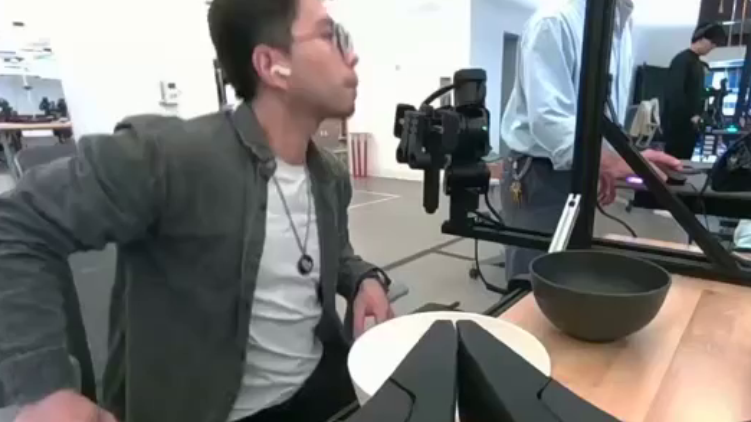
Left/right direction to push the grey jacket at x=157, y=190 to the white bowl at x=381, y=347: right.
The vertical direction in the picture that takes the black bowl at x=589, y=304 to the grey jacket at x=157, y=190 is up.
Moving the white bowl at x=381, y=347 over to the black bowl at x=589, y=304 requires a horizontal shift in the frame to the right.
